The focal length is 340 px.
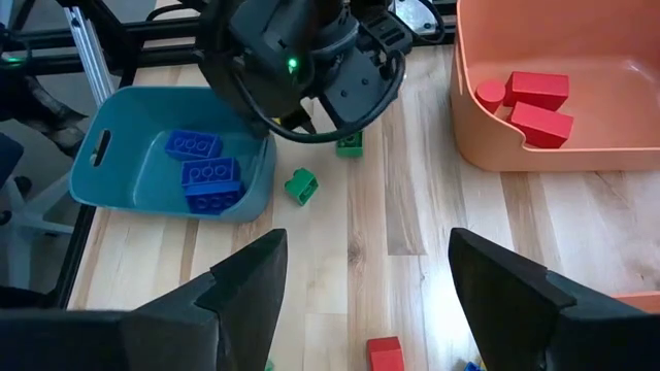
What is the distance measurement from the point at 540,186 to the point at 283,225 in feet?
0.961

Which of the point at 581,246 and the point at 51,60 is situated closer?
the point at 581,246

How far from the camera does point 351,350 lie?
0.328m

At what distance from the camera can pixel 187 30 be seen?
50.1 cm

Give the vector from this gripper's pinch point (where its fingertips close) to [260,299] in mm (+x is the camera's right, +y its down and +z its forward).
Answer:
(-28, 9, -27)

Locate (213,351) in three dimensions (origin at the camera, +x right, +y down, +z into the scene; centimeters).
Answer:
(-2.2, 3.0, 6.0)

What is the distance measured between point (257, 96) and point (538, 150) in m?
0.256

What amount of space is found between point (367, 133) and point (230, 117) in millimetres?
173

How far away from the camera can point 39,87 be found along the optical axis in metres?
1.101

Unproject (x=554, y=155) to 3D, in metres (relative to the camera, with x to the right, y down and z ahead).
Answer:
(0.208, -0.030, 0.313)

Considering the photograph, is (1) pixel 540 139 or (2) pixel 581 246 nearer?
(2) pixel 581 246

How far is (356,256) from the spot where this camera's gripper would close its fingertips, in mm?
261

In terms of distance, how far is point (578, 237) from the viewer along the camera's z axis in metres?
0.346

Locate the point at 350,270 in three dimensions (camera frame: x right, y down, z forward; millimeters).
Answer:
(19, 89, 359)

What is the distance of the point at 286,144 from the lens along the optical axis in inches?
16.83

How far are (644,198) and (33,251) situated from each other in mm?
1778

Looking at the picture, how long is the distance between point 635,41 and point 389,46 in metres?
0.325

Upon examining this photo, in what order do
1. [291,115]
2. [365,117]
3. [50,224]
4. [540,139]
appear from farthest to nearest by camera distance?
1. [50,224]
2. [540,139]
3. [291,115]
4. [365,117]

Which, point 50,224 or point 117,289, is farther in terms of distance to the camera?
point 50,224

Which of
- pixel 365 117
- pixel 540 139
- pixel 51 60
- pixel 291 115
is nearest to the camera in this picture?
pixel 365 117

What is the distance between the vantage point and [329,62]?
26.7 cm

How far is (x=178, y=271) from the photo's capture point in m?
0.378

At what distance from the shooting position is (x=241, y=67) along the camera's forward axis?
195mm

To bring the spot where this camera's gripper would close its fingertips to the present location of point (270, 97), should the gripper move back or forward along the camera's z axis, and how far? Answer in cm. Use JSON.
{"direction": "forward", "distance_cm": 10.5}

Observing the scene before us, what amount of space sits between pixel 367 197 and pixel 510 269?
31.4 cm

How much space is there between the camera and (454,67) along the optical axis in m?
0.357

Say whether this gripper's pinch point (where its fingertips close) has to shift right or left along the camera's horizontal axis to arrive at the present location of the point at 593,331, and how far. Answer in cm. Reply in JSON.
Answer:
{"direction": "right", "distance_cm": 3.0}
